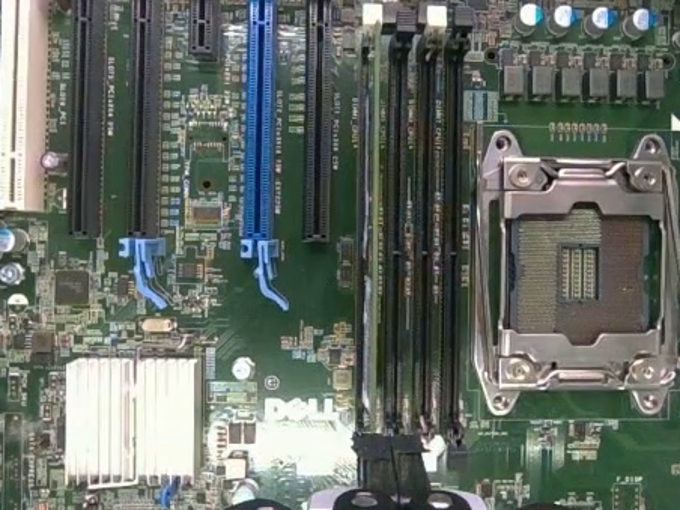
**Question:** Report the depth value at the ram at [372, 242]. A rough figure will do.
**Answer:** 214 mm

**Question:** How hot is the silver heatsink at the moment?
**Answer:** I can't tell its temperature from a photo.

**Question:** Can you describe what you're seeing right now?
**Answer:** I'm looking down at a green computer circuit board with long expansion and memory slots, a finned silver heatsink and an empty processor socket in a metal frame, with part of my gripper at the bottom edge.

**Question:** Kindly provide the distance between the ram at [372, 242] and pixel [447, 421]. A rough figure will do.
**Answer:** 70 mm

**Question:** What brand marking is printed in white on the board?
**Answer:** Dell

